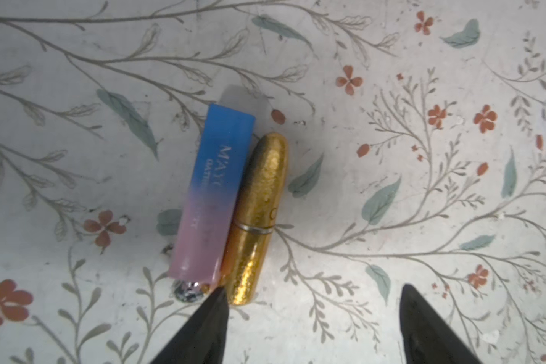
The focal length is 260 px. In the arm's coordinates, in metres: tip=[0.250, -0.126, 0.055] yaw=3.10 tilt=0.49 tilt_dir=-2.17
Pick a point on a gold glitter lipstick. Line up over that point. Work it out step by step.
Gold glitter lipstick: pixel (262, 186)
Spot straight below the gripper: (290, 250)
Gap right in the image ~ -0.016 m
Gap up in the image ~ 0.036 m
Image right, in the arm's axes = (cos(yaw), sin(yaw)) = (cos(3.10), sin(3.10)) = (-0.999, 0.042)
Image up, in the arm's axes = (-sin(yaw), cos(yaw)) = (-0.042, -0.999)
Move = gap right * image right + gap up * image up = -0.016 * (-0.999, 0.042) + 0.036 * (-0.042, -0.999) = (0.014, -0.037) m
Target = tip + move = (0.250, -0.126) + (0.014, -0.037) = (0.264, -0.163) m
Distance to move = sqrt(0.014**2 + (-0.037)**2) = 0.040 m
Already lined up (within 0.02 m)? 0.040 >= 0.02, so no
